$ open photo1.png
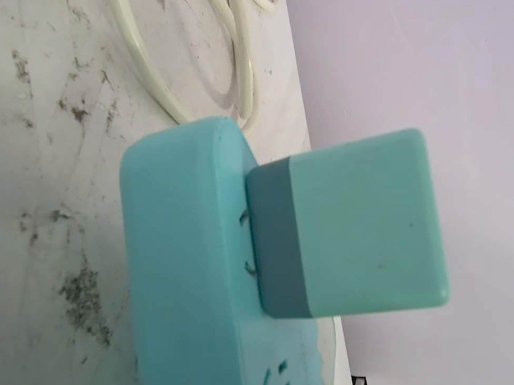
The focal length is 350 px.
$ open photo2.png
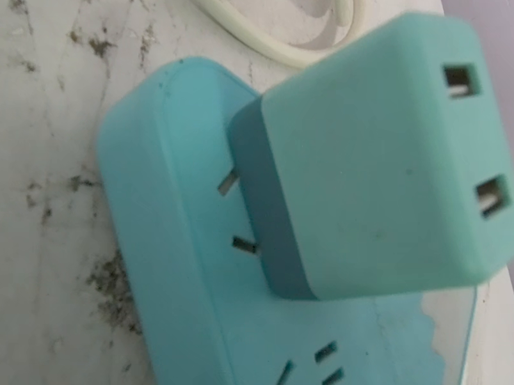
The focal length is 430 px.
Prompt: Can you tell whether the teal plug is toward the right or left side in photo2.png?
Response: Right.

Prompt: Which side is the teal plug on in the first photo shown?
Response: Right.

